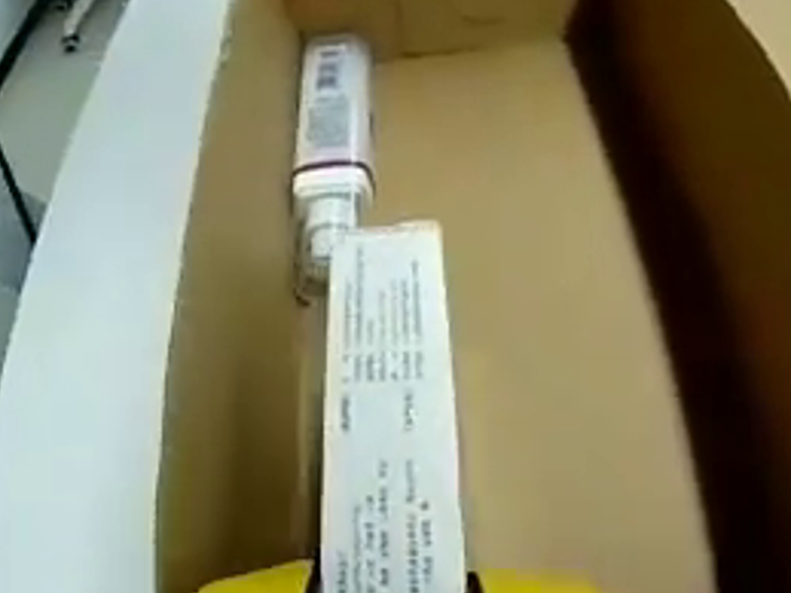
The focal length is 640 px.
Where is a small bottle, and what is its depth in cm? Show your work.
Position in the image: (337, 114)
Edge pixels: (294, 165), (371, 165)
Size in the image = 371 − 294 = 77 px
Physical size ≈ 2.8 cm
Distance from the camera = focal length × physical size ÷ size in the image = 640 × 2.8 ÷ 77 = 23.3 cm
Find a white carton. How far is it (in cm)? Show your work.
Position in the image: (389, 490)
Edge pixels: (322, 482), (459, 482)
Size in the image = 459 − 322 = 137 px
Physical size ≈ 2.7 cm
Distance from the camera = focal length × physical size ÷ size in the image = 640 × 2.7 ÷ 137 = 12.6 cm
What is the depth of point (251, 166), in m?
0.193
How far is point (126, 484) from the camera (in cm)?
20.6
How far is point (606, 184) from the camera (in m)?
0.237
